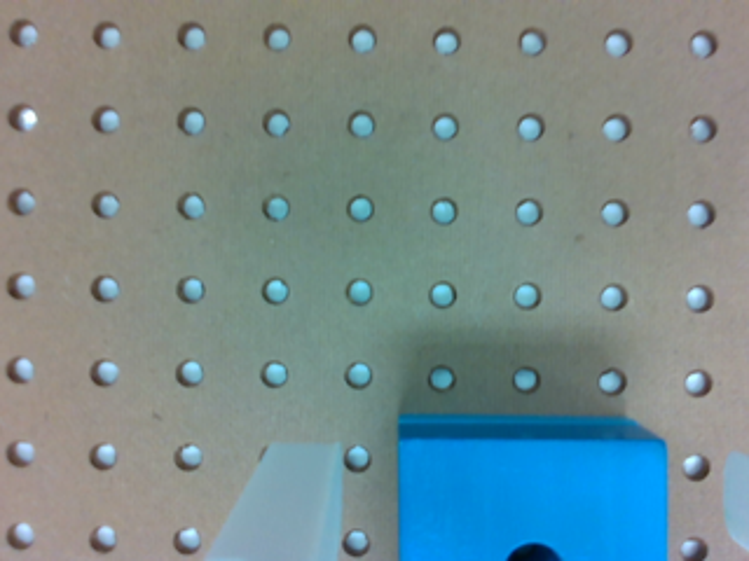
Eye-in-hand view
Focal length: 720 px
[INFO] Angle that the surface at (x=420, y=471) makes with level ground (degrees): 3
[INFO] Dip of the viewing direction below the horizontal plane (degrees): 89
